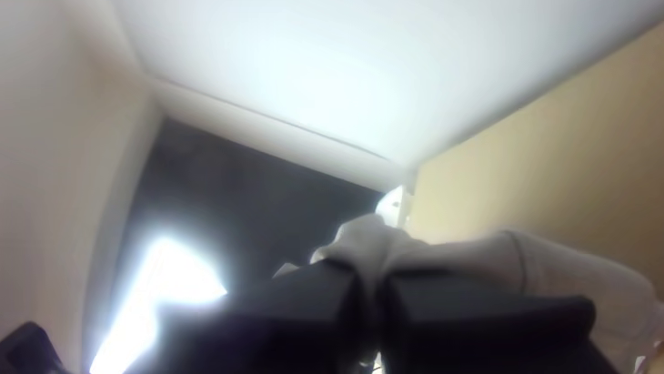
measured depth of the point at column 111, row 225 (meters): 1.48
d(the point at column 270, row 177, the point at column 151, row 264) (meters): 1.02
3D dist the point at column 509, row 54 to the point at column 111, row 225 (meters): 1.98
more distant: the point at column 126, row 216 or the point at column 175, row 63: point at column 126, row 216
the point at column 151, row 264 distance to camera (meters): 0.98
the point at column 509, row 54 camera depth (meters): 0.56
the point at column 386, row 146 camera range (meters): 1.26
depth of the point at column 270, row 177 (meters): 1.90
